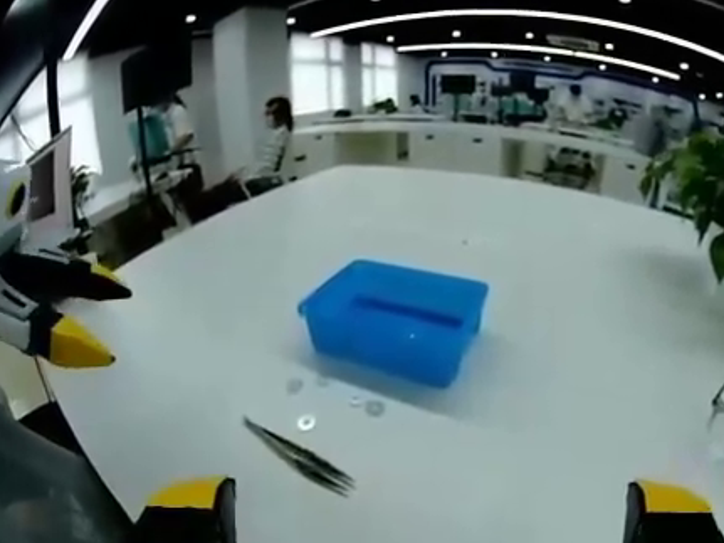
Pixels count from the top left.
depth to the surface at (383, 320): 40.4 cm
depth reading for the surface at (437, 163): 274.1 cm
camera distance difference the surface at (232, 52) vs the surface at (597, 436): 317.2 cm
the surface at (121, 316) range from camera: 48.8 cm
depth at the surface at (439, 197): 83.8 cm
the surface at (293, 355) range from camera: 36.7 cm
3D dist the surface at (437, 163) to the surface at (293, 355): 264.6 cm
distance the surface at (383, 320) to the surface at (439, 197): 51.9 cm
